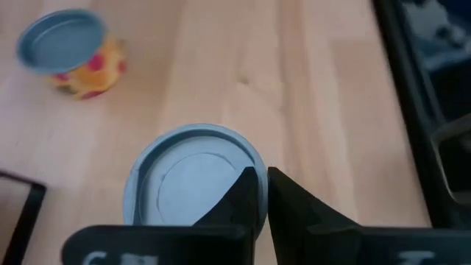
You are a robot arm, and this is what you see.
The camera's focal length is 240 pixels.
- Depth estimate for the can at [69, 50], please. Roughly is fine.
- 178 mm
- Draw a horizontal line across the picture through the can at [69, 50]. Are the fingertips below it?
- yes
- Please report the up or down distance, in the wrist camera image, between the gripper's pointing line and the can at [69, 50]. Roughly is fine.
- up: 54 mm
